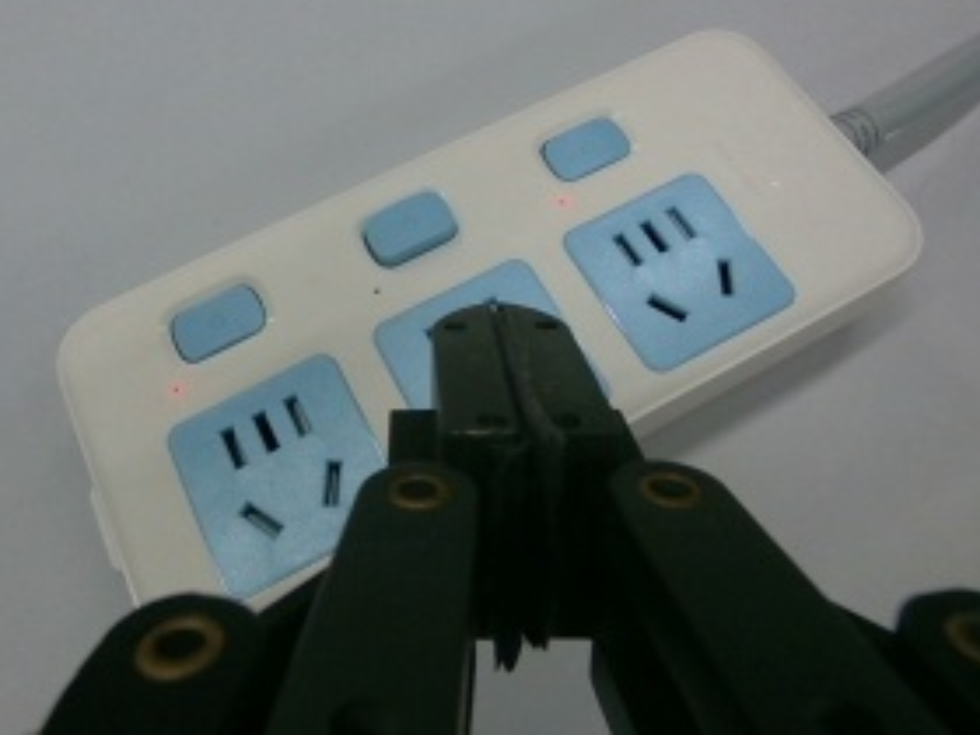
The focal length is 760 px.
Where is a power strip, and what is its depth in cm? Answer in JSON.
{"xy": [663, 208], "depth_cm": 15.5}
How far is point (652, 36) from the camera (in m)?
0.213
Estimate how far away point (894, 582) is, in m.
0.153
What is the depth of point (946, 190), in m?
0.190
